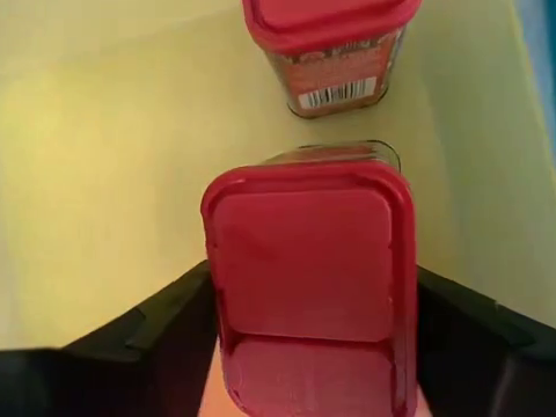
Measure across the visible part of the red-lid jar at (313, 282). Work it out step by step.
Real span ~ 4.2 cm
Endpoints: (215, 286), (415, 278)
Apparent span = sqrt((415 - 215)**2 + (286 - 278)**2) = 200 px
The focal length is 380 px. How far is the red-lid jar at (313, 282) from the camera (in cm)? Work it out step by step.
Distance from the camera = focal length * real span / apparent span = 380 * 4.2 / 200 = 8.0 cm
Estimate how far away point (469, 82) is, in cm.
16.8
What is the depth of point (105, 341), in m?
0.062
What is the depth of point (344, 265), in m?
0.075
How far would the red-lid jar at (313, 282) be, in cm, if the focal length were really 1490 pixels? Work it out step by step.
Distance from the camera = focal length * real span / apparent span = 1490 * 4.2 / 200 = 31.3 cm
